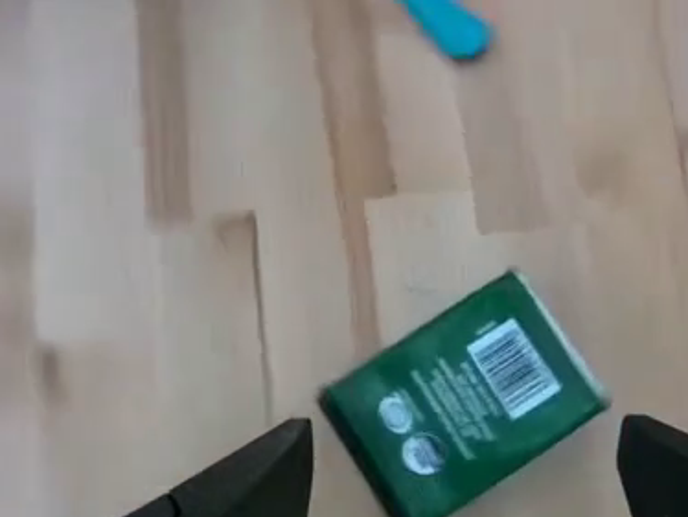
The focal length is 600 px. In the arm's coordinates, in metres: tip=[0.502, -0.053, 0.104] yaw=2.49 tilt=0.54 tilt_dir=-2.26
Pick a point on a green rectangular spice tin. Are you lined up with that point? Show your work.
Green rectangular spice tin: at (468, 398)
Spot straight below the gripper: (441, 446)
Gap right in the picture ≈ 0.009 m
Gap up in the picture ≈ 0.016 m
Picture right, in the arm's axes = (cos(yaw), sin(yaw)) = (cos(2.49), sin(2.49)) = (-0.795, 0.606)
Picture up, in the arm's axes = (-sin(yaw), cos(yaw)) = (-0.606, -0.795)
Move = gap right · picture right + gap up · picture up = 0.009 · (-0.795, 0.606) + 0.016 · (-0.606, -0.795) = (-0.017, -0.007) m
Goal = tip + move = (0.502, -0.053) + (-0.017, -0.007) = (0.485, -0.060) m
Length of the move = √((-0.017)² + (-0.007)²) = 0.018 m
Lined up (within 0.02 m)? 0.018 < 0.02, so yes
